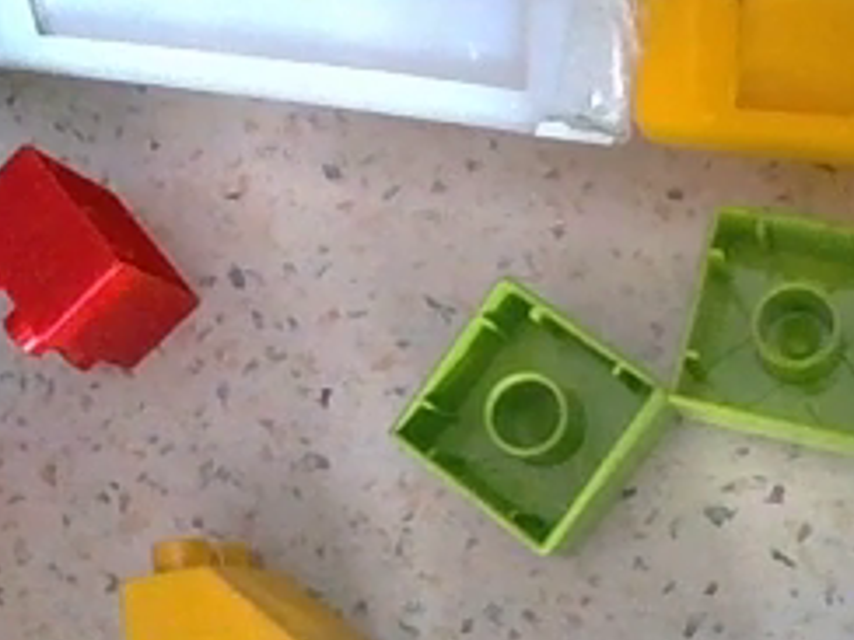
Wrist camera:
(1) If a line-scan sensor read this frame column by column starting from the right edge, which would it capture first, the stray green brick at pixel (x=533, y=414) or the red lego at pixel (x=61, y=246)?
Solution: The stray green brick.
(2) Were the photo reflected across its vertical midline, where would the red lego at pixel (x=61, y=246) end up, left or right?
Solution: Right.
